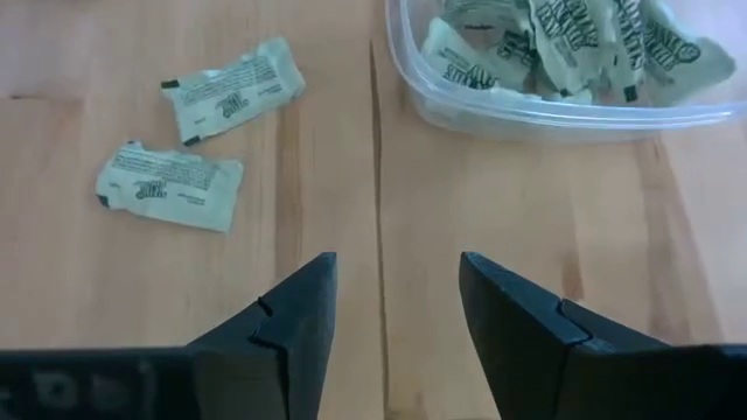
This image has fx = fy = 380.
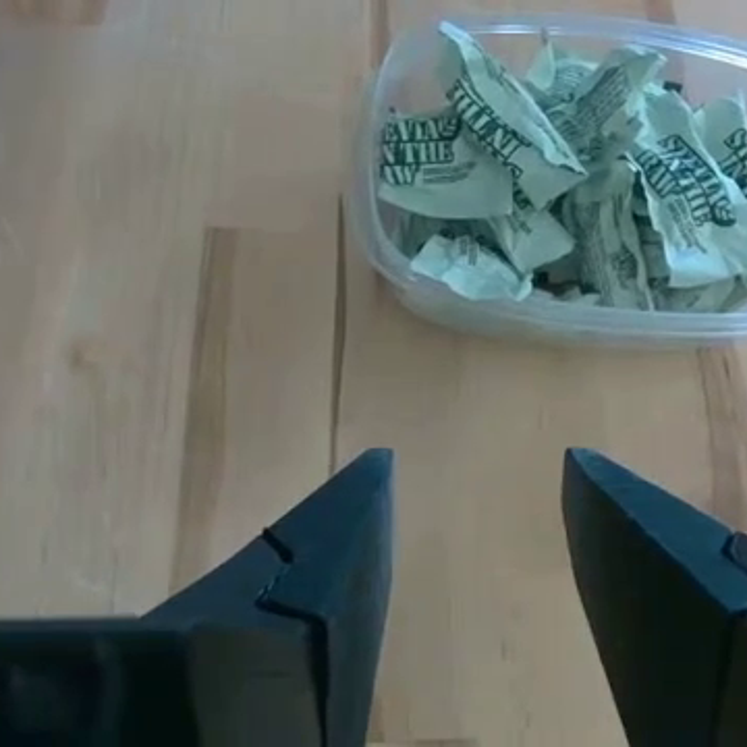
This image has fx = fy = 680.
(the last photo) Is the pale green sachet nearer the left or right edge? Right
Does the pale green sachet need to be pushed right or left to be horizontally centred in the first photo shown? Right
